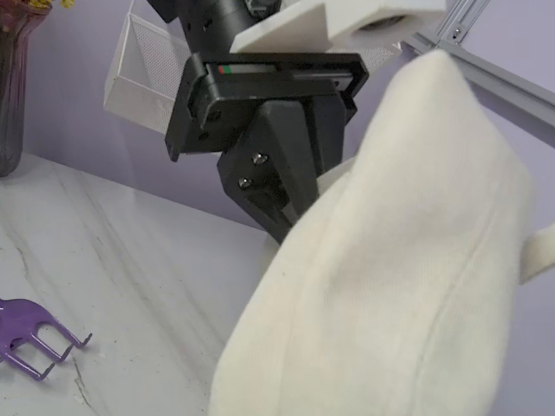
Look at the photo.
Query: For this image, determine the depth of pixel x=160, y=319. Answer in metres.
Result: 0.495 m
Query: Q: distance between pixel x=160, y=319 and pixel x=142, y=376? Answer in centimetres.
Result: 8.7 cm
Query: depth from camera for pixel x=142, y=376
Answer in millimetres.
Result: 417 mm
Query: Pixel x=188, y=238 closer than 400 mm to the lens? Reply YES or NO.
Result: NO
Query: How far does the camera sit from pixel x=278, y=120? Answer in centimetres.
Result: 20.8 cm
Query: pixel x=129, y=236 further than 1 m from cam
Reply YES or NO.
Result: NO
